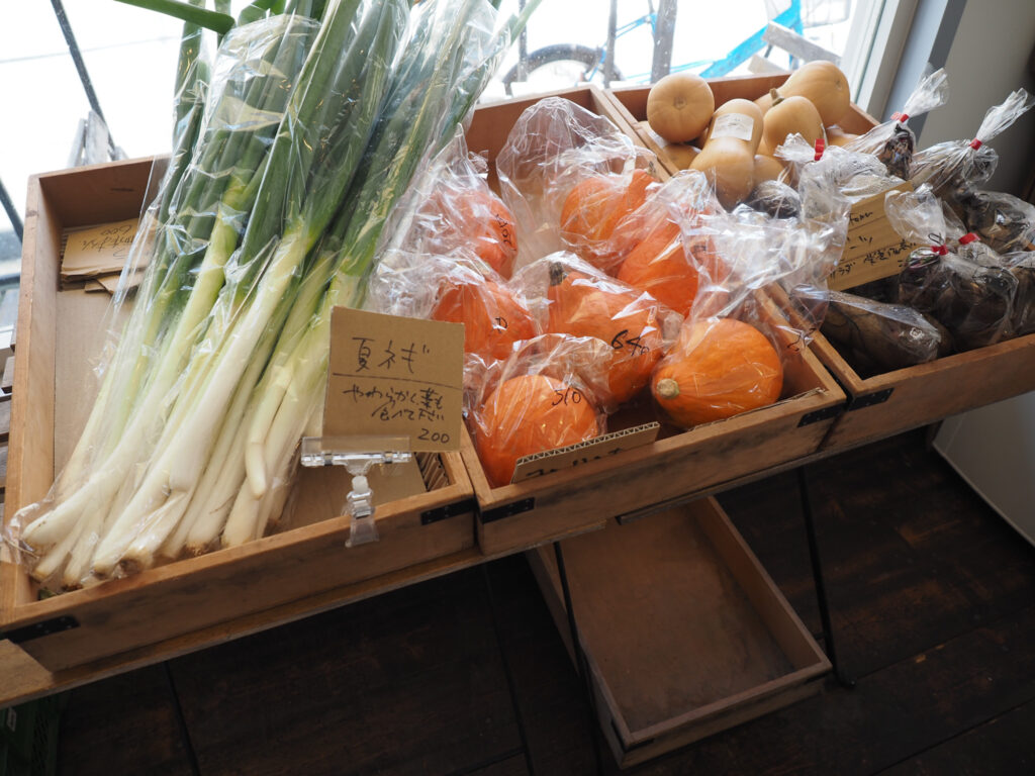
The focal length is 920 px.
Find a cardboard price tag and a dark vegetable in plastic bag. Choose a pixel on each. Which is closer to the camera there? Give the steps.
Cardboard price tag: at (584, 451), depth ~ 89.8 cm
Dark vegetable in plastic bag: at (880, 334), depth ~ 103.0 cm
Compare the depths: 89.8 < 103.0
Closer: cardboard price tag
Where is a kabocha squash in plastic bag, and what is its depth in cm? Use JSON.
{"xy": [599, 319], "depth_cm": 100.5}
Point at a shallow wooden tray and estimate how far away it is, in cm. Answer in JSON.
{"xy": [655, 459], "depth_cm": 94.5}
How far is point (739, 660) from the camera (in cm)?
135.9
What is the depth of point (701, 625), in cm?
139.2
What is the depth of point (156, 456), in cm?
90.4
